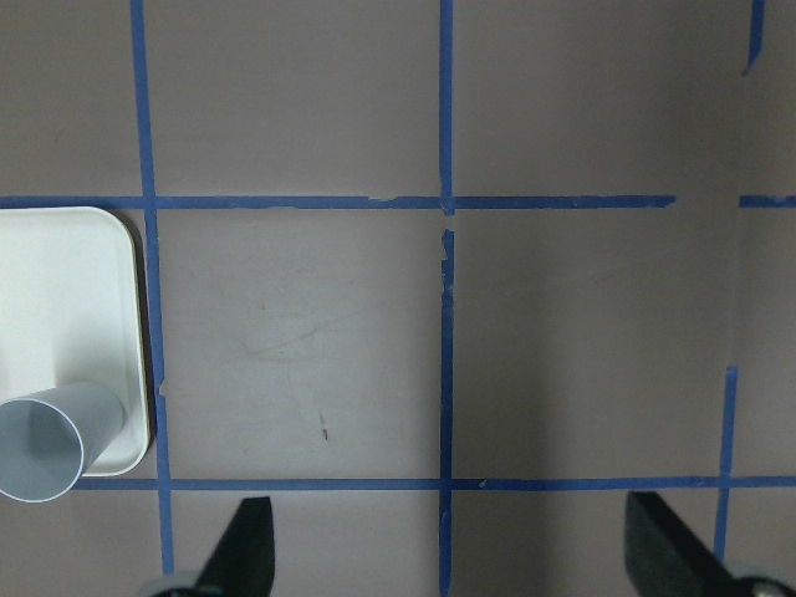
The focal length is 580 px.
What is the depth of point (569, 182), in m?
0.466
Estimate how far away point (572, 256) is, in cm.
47.4
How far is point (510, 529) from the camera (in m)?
0.503
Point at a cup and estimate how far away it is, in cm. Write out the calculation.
Pixel: (56, 429)
Edge pixels: (62, 386), (62, 494)
Size in pixels = 494 - 386 = 108 px
Actual size ≈ 7.9 cm
Depth = focal length × actual size / size in pixels = 580 × 7.9 / 108 = 42.4 cm
